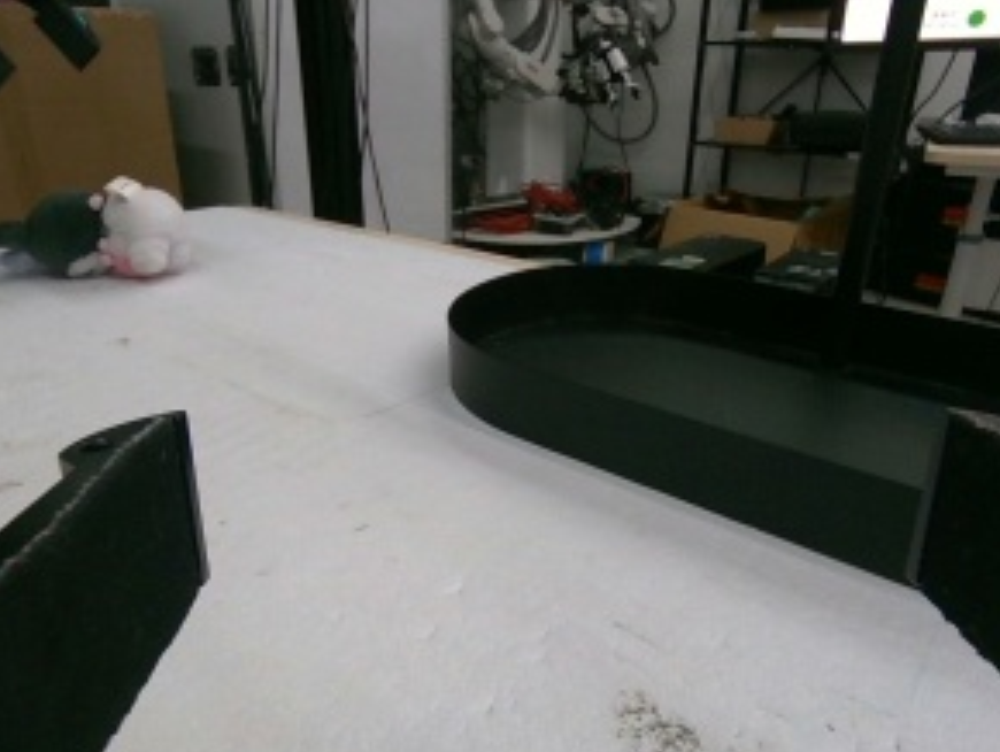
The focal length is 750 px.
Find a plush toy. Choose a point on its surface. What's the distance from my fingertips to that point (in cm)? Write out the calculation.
Where the fingertips would meet: pixel (534, 453), depth ≈ 11.2 cm
Plush toy: pixel (91, 232), depth ≈ 48.2 cm
Ahead = object depth − fingertip depth = 48.2 − 11.2 = 37.0 cm
Right of the fingertips ≈ -25.7 cm
Down from the fingertips ≈ -12.1 cm
Straight-line distance = √(ahead² + right² + down²) = √(37.0² + (-25.7)² + (-12.1)²) = 46.6 cm
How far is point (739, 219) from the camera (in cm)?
247.8
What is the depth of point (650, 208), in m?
3.29
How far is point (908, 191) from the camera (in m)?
2.30
